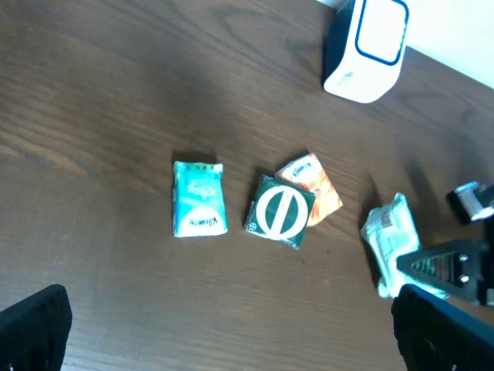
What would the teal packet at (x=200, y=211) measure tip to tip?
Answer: around 7.2 cm
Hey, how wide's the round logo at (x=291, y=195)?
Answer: around 5.5 cm
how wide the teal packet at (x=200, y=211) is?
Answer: around 4.8 cm
